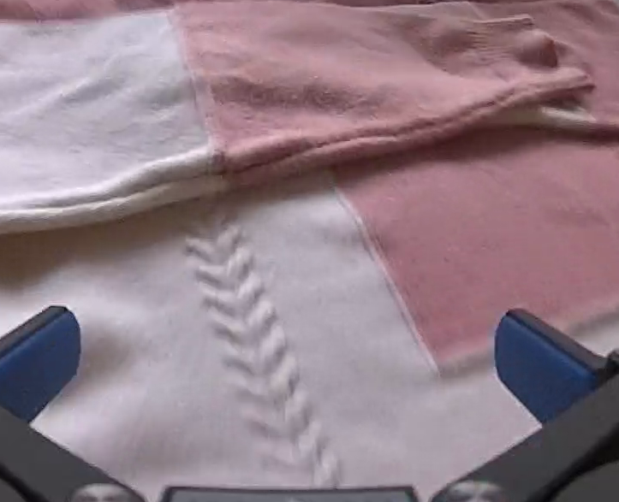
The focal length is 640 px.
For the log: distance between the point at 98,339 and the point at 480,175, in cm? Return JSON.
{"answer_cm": 17.5}

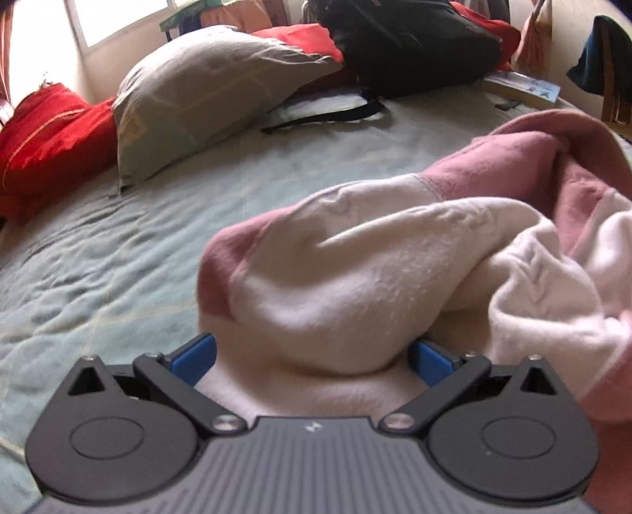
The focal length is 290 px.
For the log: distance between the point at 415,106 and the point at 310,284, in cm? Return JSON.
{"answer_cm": 44.3}

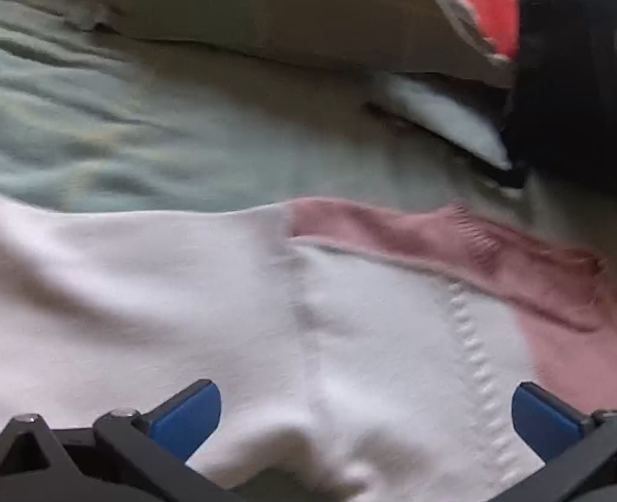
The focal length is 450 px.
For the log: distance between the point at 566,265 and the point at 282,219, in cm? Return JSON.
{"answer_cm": 29.1}

